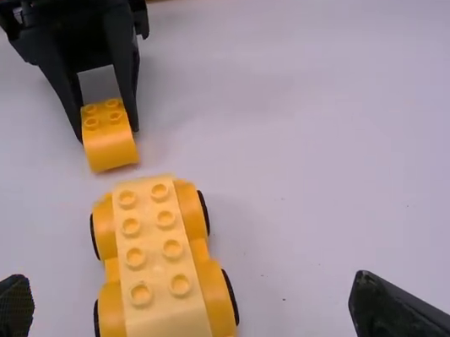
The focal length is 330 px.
Prompt: What is the depth value of the yellow plastic block @ (106, 133), in cm?
Response: 21.3

Prompt: Move the jaws to point at the yellow plastic block @ (106, 133): how far each way, in cm?
Response: left: 5.3 / up: 0.1

